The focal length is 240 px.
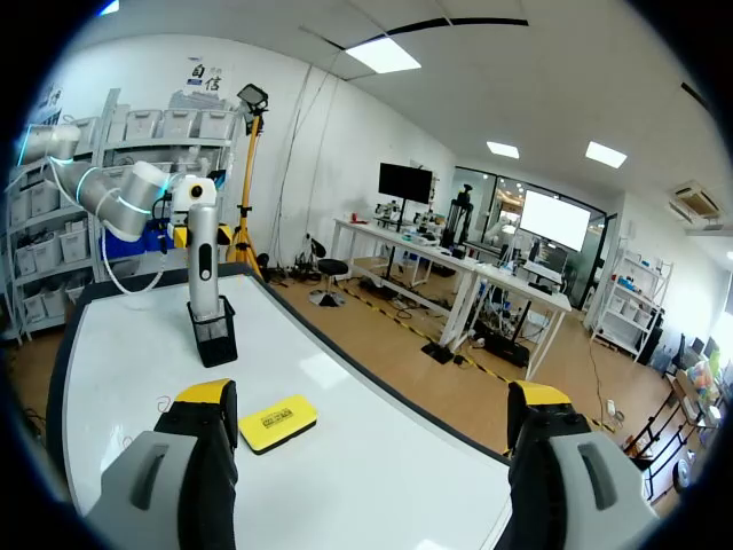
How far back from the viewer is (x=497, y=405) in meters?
1.35

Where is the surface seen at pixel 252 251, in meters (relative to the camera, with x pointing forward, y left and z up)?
(2.093, 1.145, 0.277)

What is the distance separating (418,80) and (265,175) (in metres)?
2.18

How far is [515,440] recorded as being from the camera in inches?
2.41

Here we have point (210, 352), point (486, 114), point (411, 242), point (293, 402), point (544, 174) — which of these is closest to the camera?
point (293, 402)

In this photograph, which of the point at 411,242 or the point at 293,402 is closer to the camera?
the point at 293,402

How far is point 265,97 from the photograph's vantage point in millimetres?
1157

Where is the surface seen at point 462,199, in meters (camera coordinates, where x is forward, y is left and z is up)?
(3.941, -1.597, 1.439)

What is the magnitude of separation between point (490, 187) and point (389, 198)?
2.87m

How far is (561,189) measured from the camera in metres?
3.85

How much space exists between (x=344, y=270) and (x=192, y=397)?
2.13 metres

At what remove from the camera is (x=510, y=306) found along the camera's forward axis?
9.344ft

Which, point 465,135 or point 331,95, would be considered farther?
point 465,135

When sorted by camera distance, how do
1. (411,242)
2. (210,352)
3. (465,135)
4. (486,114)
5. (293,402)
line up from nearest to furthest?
(293,402) → (210,352) → (411,242) → (486,114) → (465,135)

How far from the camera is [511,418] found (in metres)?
0.07

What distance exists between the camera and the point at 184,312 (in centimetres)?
44.9

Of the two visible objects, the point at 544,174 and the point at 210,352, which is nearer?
the point at 210,352

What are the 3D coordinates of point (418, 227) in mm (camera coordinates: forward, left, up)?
(2747, -537, 621)

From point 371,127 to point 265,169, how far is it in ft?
5.81

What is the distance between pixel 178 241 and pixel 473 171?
20.350 feet

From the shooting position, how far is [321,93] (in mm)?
2242

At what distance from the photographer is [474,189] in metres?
5.24

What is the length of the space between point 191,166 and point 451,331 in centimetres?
244.1
